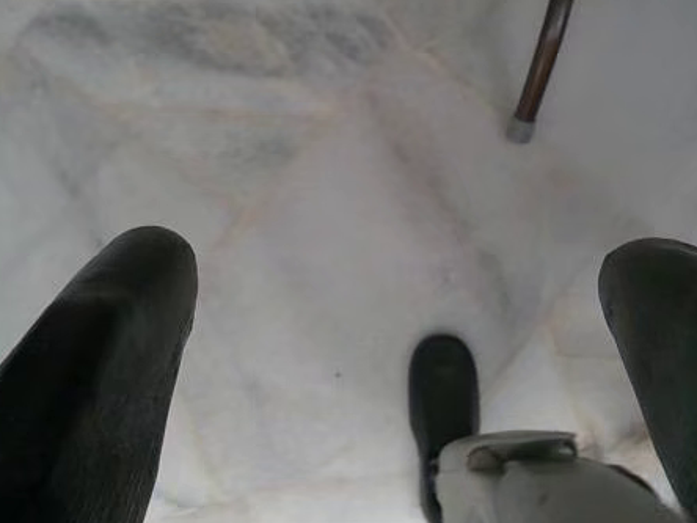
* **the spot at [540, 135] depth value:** 24.8 inches
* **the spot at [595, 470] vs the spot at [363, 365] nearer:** The spot at [595, 470]
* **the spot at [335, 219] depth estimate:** 25.2 inches
